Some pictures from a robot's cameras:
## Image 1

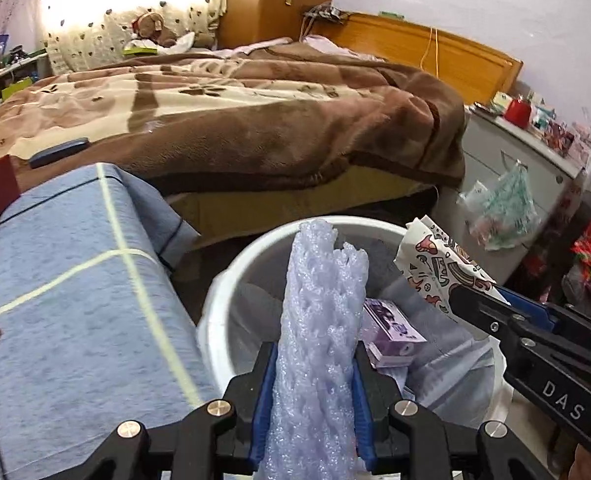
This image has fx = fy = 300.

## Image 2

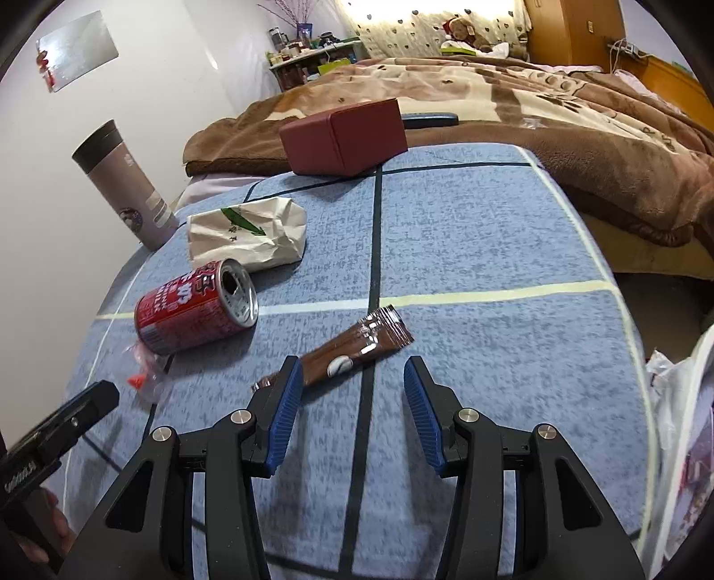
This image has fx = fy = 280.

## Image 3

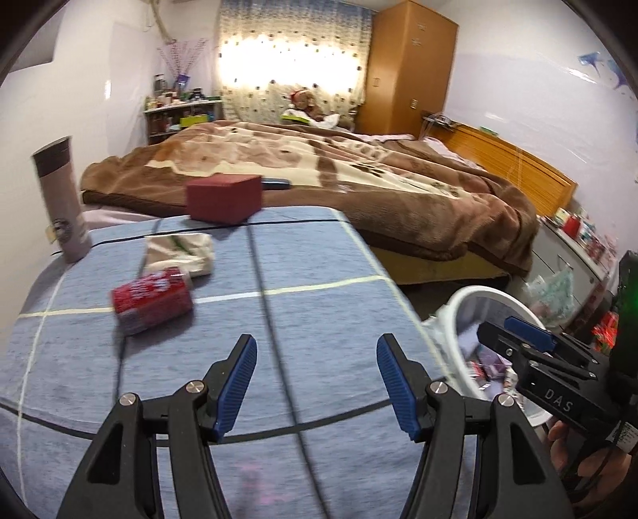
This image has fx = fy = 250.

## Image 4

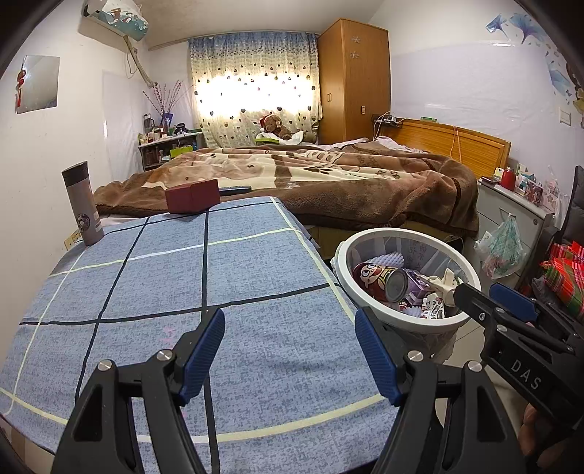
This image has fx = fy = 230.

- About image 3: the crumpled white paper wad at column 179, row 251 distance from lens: 25.4 cm
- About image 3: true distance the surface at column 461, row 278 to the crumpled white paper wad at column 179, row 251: 88.4 cm
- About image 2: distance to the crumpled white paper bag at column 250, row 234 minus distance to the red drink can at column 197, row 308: 4.3 cm
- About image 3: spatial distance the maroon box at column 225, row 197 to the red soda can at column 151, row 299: 19.5 cm
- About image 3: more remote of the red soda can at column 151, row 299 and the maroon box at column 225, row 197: the maroon box
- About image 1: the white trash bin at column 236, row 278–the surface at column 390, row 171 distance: 69.1 cm
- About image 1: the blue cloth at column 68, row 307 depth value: 18.1 cm
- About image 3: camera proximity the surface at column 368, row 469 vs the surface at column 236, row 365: the surface at column 236, row 365
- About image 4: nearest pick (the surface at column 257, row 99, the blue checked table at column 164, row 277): the blue checked table at column 164, row 277
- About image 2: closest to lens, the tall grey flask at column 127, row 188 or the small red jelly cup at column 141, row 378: the small red jelly cup
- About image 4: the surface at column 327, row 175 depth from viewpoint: 93.6 cm
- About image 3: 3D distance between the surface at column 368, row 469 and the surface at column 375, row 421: 4.4 cm
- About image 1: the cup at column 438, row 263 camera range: 17.4 cm
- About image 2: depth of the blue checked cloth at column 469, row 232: 17.5 cm
